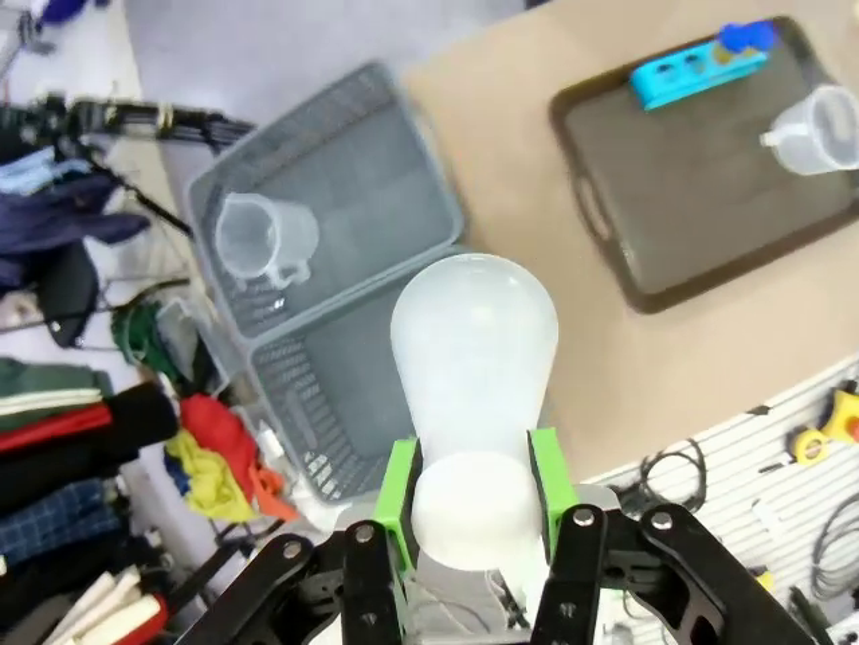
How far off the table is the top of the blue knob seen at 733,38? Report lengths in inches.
4.7 in
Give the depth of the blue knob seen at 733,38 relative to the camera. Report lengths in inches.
14.8 in
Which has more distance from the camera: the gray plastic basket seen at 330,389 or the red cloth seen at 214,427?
the red cloth
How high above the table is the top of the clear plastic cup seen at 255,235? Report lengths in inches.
4.8 in
